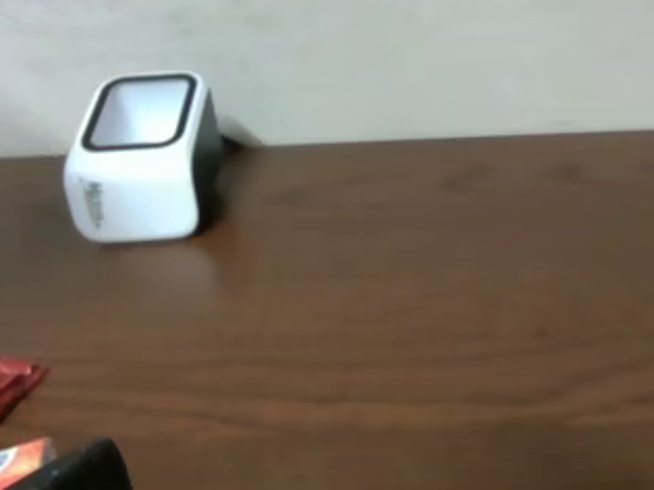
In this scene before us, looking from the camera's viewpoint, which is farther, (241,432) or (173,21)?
(173,21)

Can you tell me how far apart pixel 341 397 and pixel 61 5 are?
0.440 metres

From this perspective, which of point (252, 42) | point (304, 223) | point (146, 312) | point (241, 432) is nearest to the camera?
point (241, 432)

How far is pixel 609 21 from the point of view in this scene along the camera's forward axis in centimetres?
52.8

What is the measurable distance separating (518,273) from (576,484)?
16.4 centimetres

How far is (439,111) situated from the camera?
59.4 cm

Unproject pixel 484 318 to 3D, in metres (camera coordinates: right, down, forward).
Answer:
(0.092, 0.043, 0.381)

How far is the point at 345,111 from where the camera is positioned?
610 millimetres

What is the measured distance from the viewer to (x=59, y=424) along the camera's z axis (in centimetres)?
36.3

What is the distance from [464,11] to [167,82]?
24.2cm

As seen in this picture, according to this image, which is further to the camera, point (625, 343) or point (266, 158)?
point (266, 158)

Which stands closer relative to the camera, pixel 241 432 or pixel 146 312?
pixel 241 432

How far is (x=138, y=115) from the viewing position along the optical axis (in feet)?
1.726

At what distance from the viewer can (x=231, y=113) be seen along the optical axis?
63.0 centimetres

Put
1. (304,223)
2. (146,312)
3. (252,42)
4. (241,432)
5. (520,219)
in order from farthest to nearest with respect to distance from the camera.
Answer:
(252,42) > (304,223) > (520,219) > (146,312) > (241,432)

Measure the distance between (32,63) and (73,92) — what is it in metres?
0.039

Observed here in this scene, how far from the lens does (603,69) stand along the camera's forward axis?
54.9 cm

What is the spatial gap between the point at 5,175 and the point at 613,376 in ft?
1.802

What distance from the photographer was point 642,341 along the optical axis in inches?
13.45

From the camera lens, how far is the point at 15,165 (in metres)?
0.672

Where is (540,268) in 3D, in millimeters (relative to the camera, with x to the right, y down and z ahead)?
(136, 15, 413)

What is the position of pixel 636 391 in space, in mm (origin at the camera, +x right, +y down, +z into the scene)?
(153, 73, 314)

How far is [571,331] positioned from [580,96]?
286 mm
